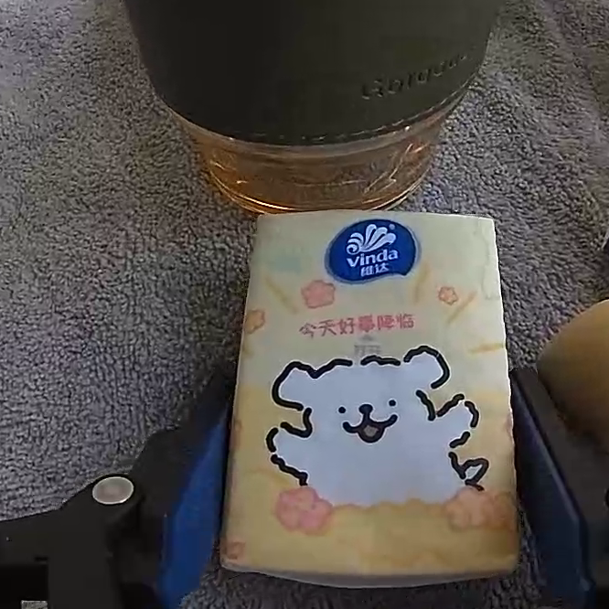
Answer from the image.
A grasp on the yellow tissue pack at (374, 427) requires a jaw opening of about 5.0 cm.
The distance between the lens and the yellow tissue pack at (374, 427) is 9.6 cm.
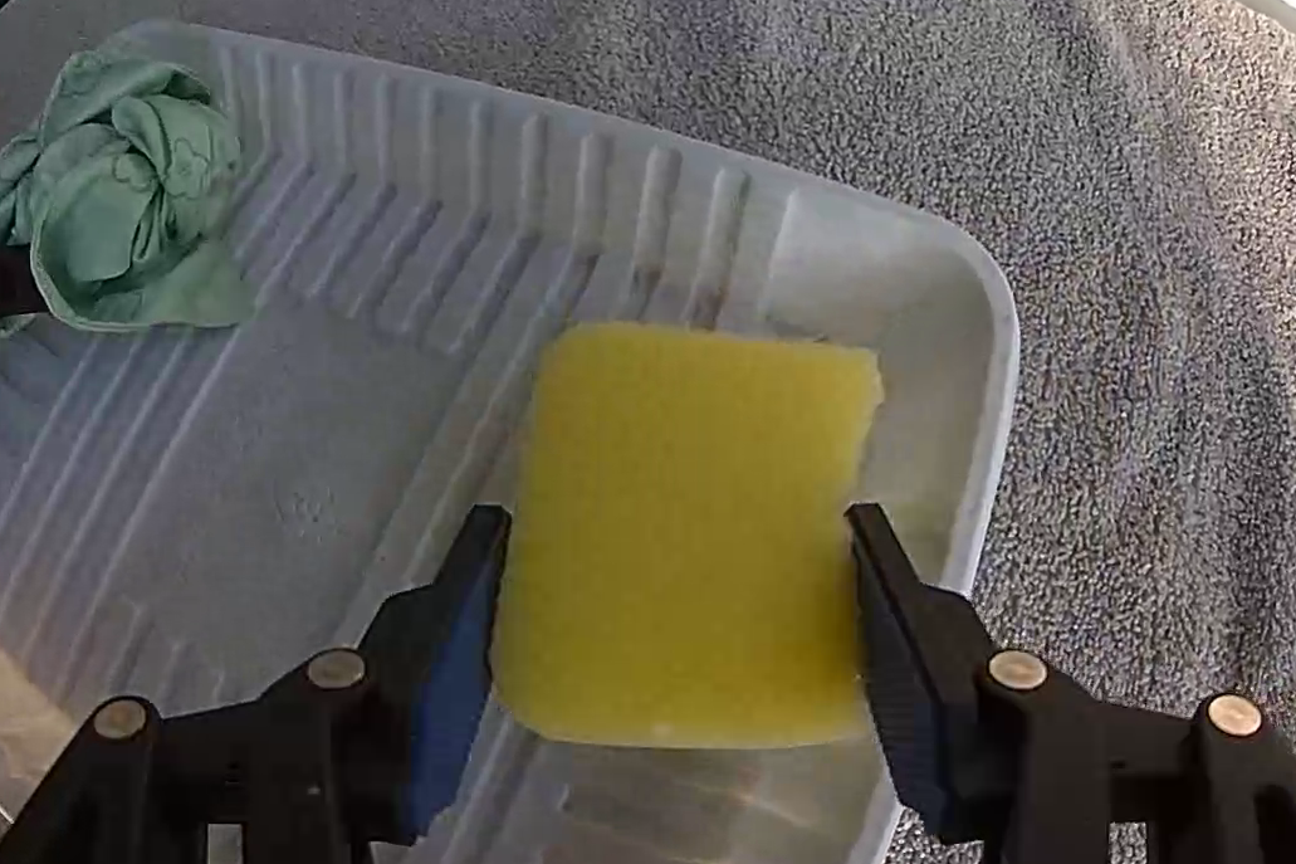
A grasp on the yellow sponge at (675, 599) requires a jaw opening of about 4.8 cm.
The distance between the lens and the yellow sponge at (675, 599) is 10.1 cm.
